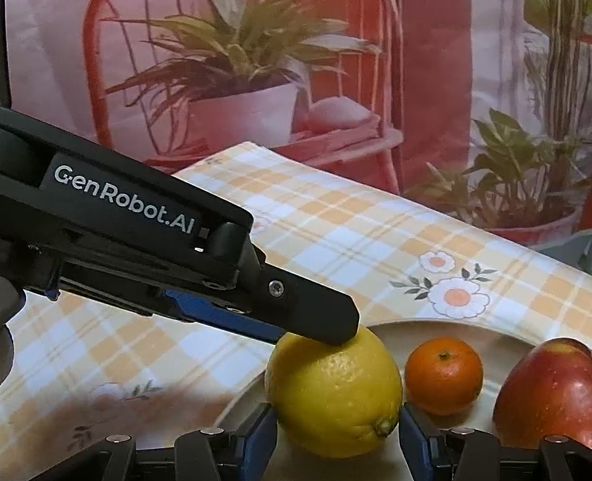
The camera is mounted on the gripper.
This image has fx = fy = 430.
Say how far point <52, 197> is from point <565, 164>. I need it in inches. Tell me briefly.
Answer:
Best guess: 31.2 in.
Tell me how far into the scene point <52, 197> sits, measured from the camera. I need it in inches. Tell me briefly.
Answer:
About 3.1 in from the camera.
how far away is point <104, 434> from the camera in this shot
I need it in inches. Tell me briefly.
Answer:
8.4 in, roughly.
At what distance from the camera does point <565, 164> appear, in inches? Tell me briefly.
Answer:
Maybe 25.8 in.
What distance is point <510, 401> from the camera at, in inches? Answer in a sentence.
Answer:
The depth is 5.7 in.
is point <262, 309> more distant from the lens than point <518, 65>
Answer:
nope
i need the depth for point <505, 151>
I need it in inches. Tell me briefly.
Answer:
Somewhere near 25.2 in.
